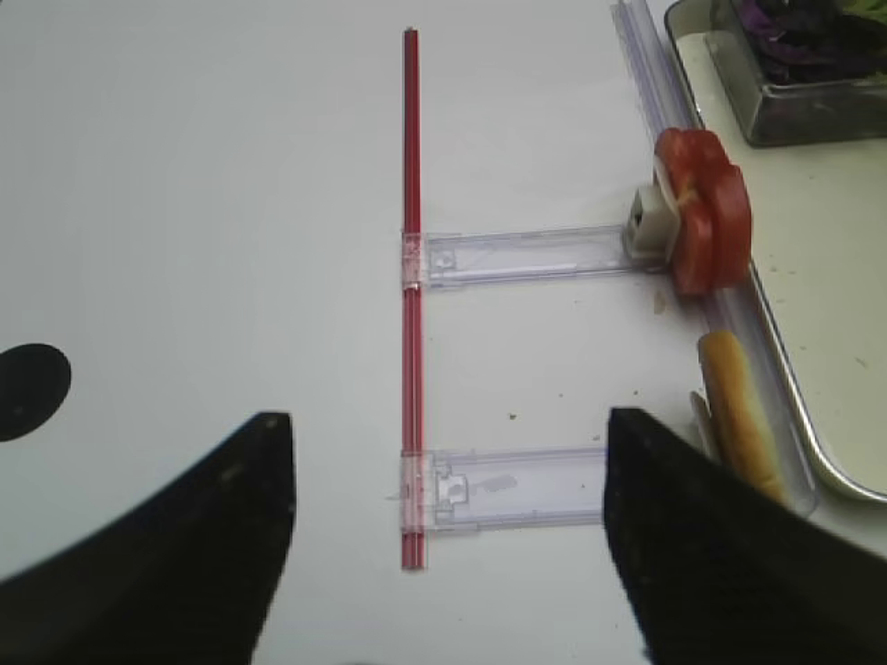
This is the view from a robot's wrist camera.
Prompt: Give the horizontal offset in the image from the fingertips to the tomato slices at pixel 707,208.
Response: Lining my fingers up with the tomato slices at pixel 707,208 takes a sideways move of 0.113 metres right.

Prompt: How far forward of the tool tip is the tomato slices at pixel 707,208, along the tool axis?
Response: The gripper's remaining advance to be level with the tomato slices at pixel 707,208 is 0.182 metres.

